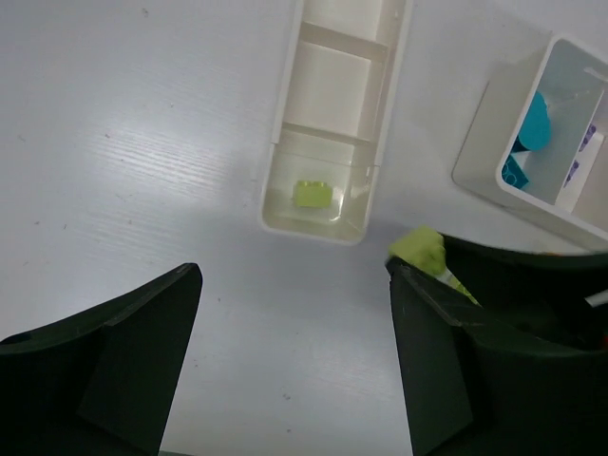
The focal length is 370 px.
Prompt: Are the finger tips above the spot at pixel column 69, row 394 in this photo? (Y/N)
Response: Y.

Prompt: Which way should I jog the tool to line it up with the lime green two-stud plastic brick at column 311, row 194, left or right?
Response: Going by the photo, right.

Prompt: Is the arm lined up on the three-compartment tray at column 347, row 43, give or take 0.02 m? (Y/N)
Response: N.

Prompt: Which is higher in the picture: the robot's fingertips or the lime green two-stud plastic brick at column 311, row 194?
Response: The lime green two-stud plastic brick at column 311, row 194 is higher in the picture.

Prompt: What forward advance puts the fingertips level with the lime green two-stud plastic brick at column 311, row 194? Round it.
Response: 17 cm in the pointing direction.

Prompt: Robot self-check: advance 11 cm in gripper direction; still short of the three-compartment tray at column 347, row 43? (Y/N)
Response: Y.

